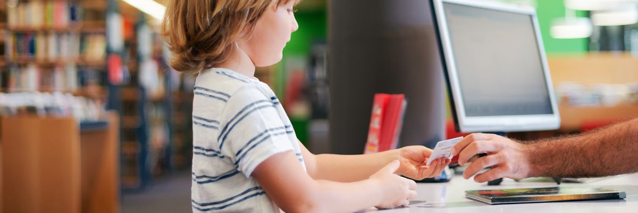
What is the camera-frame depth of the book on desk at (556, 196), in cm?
106.2
